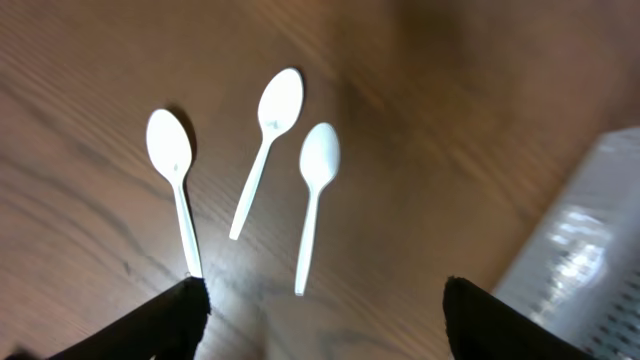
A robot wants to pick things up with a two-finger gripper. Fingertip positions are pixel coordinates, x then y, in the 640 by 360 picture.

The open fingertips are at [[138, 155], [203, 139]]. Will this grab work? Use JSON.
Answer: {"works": true}

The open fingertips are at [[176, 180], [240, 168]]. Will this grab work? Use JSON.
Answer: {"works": false, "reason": "slips"}

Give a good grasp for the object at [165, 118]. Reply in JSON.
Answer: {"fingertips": [[139, 155], [201, 138]]}

